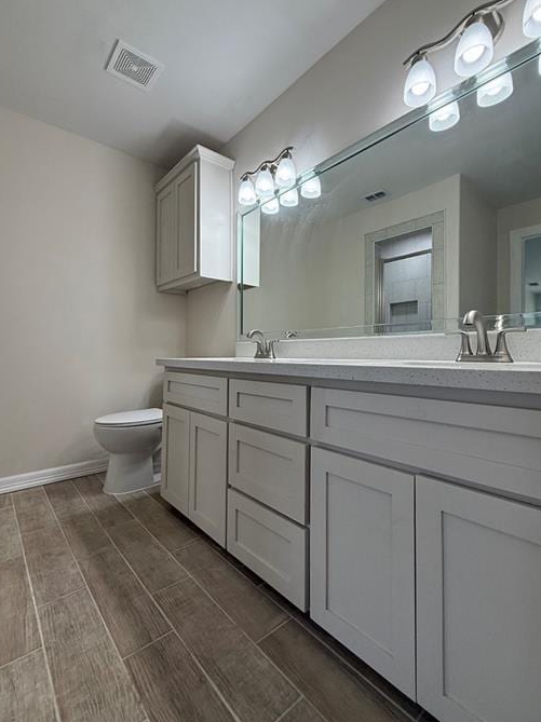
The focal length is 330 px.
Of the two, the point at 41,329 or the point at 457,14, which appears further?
the point at 41,329

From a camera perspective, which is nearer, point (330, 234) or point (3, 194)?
point (330, 234)

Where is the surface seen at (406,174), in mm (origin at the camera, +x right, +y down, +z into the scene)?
(557, -767, 1320)

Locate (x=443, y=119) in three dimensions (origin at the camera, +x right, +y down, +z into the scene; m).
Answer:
(0.64, -0.90, 1.19)

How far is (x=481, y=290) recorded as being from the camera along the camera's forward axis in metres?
1.11

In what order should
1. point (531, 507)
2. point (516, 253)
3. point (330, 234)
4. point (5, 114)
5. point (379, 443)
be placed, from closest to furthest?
point (531, 507) → point (379, 443) → point (516, 253) → point (330, 234) → point (5, 114)

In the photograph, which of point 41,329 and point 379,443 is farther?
point 41,329

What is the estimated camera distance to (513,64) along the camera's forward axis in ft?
3.33

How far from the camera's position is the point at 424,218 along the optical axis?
4.15ft

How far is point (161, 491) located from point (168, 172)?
93.0 inches

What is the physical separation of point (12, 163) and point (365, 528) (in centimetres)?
277

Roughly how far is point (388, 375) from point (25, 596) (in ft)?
4.74

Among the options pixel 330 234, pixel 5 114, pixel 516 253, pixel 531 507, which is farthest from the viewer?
pixel 5 114

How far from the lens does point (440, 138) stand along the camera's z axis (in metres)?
1.22

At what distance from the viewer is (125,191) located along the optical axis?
248 cm

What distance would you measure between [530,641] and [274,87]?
8.02 feet

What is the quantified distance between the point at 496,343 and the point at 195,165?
6.71 ft

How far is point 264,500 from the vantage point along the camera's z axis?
1.14 meters

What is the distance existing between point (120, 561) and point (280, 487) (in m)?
0.82

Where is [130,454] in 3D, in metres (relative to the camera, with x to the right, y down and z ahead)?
(-0.86, 0.57, 2.07)

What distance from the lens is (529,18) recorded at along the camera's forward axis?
0.94 m

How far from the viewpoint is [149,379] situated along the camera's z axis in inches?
104

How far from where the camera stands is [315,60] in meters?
1.66
